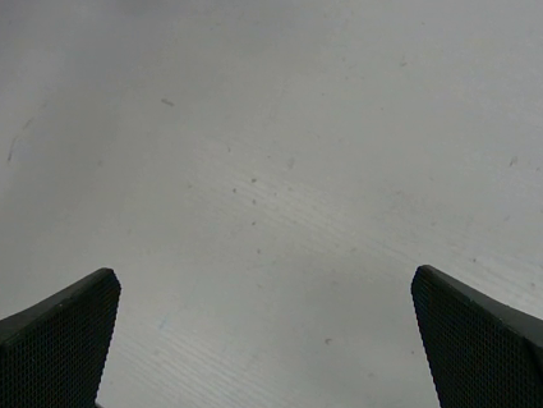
pixel [323, 118] depth (from camera):
36.0 centimetres.
pixel [414, 363] depth value:
29.0 centimetres.
measured depth of pixel [519, 353]:
8.6 centimetres.
pixel [440, 360] camera range:
12.6 centimetres.
viewer distance to pixel [212, 4]:
42.6 centimetres.
sensor-to-pixel [422, 218] distance:
31.7 centimetres.
pixel [86, 47] depth:
45.3 centimetres.
direct distance pixel [212, 4]–pixel [440, 360]:
37.6 centimetres.
